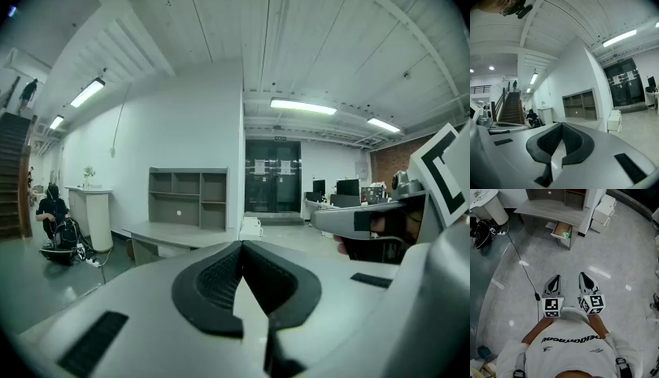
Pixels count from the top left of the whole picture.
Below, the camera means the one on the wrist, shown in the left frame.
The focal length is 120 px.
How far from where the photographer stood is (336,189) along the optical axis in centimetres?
209.9

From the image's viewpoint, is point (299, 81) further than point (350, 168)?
No

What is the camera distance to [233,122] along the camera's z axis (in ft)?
3.947

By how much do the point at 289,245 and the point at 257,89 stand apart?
9.654 feet

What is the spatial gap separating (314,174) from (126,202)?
15.044ft

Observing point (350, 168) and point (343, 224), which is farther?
point (350, 168)

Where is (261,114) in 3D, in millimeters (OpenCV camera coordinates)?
(604, -1708, 2515)

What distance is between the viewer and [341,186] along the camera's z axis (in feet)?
6.475

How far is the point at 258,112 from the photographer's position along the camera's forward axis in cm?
246.1

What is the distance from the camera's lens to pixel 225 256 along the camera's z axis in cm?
8.3

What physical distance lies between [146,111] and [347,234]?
2.062 meters

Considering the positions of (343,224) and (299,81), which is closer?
(343,224)

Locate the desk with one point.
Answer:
[176, 238]

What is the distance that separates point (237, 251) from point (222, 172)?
3.435 feet

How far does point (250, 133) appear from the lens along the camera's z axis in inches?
126.82

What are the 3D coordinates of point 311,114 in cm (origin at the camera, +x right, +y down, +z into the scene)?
(176.2, -172.9, 227.4)

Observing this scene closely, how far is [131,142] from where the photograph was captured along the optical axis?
130.9 centimetres

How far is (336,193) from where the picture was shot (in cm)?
208.9
